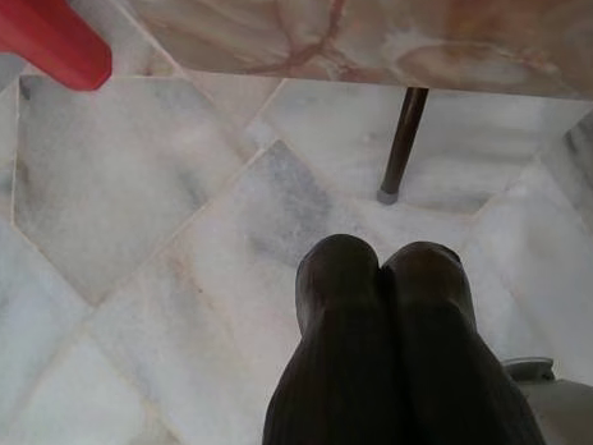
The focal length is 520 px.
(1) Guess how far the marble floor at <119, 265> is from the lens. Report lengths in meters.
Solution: Depth: 0.699 meters.
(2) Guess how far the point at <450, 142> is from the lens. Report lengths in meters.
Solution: Depth: 0.643 meters.
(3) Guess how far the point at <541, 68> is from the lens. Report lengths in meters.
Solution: Depth: 0.344 meters.
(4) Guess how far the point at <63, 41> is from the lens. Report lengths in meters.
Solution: Depth: 0.651 meters.
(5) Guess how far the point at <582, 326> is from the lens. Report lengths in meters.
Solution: Depth: 0.593 meters.
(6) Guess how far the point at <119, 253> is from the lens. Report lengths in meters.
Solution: Depth: 0.700 meters.
